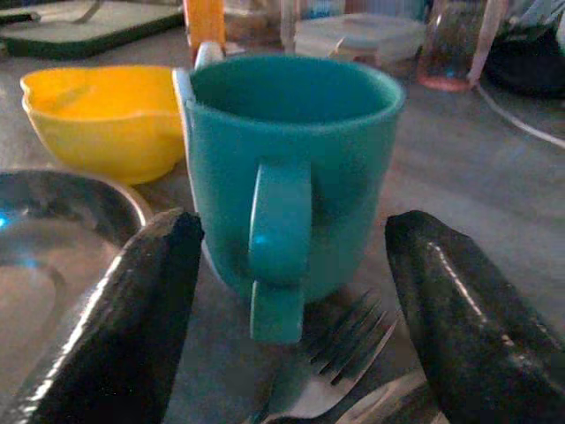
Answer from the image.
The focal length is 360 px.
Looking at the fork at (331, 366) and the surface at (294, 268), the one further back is the fork at (331, 366).
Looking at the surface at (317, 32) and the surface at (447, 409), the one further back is the surface at (317, 32).
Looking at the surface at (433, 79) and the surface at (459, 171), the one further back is the surface at (433, 79).
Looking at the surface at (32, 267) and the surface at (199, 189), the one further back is the surface at (32, 267).
